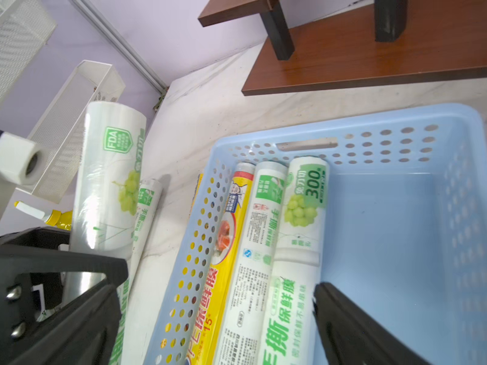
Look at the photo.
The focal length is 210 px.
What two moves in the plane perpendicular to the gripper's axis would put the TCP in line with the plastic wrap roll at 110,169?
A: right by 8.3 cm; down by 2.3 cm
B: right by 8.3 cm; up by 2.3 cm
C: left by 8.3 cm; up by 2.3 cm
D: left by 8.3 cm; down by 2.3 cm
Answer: C
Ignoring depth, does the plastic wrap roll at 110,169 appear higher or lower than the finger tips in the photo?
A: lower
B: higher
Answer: B
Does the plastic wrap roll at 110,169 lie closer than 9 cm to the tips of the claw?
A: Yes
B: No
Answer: B
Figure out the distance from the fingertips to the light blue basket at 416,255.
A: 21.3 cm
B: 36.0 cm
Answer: A
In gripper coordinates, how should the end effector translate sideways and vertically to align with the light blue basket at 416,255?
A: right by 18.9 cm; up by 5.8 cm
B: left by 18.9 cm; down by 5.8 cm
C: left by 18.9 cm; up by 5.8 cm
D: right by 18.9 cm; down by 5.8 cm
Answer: D
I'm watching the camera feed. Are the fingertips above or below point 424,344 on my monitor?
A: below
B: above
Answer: B
